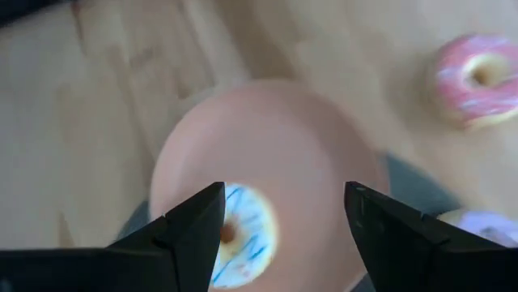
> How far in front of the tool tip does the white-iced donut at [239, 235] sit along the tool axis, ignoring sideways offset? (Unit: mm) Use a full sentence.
Along the gripper's pointing direction, the white-iced donut at [239, 235] lies ahead of the fingertips by 68 millimetres.
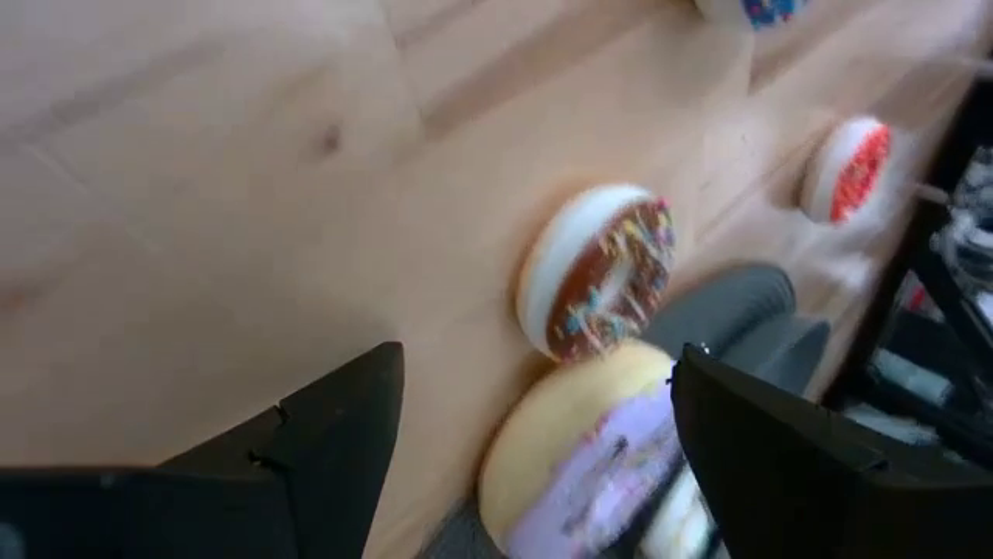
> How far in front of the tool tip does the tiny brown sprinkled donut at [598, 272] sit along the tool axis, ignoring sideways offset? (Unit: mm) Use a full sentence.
Along the gripper's pointing direction, the tiny brown sprinkled donut at [598, 272] lies ahead of the fingertips by 12 millimetres.
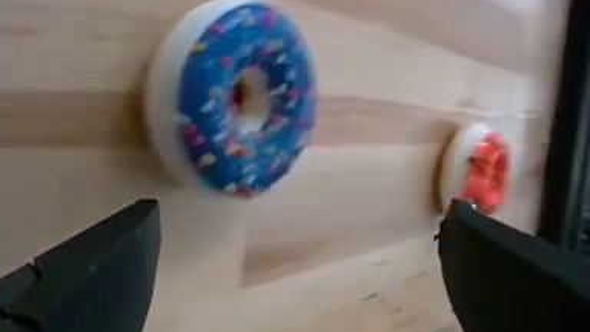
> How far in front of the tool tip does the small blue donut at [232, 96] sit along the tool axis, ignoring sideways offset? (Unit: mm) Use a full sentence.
Along the gripper's pointing direction, the small blue donut at [232, 96] lies ahead of the fingertips by 14 millimetres.
